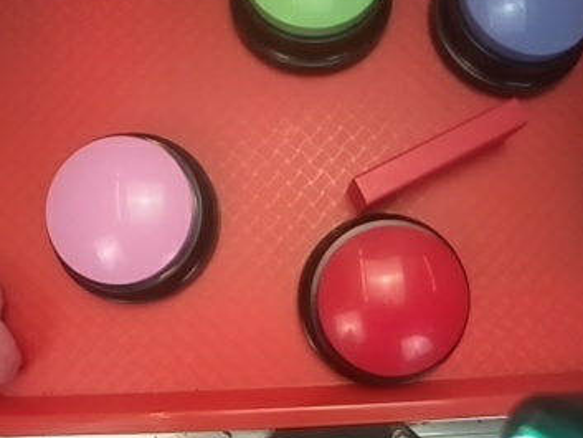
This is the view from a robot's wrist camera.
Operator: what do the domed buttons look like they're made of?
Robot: shiny plastic
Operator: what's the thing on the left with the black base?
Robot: a pink domed button
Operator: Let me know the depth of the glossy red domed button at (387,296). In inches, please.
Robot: It's 9.9 inches away.
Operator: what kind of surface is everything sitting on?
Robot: everything is sitting on a red tray with a textured, woven-looking pattern.
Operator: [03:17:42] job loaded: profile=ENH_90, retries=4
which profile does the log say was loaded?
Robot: the log says the profile loaded was ENH_90.
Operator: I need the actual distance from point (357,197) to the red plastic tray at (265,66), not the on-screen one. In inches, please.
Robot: Estimated: 3.7 inches.
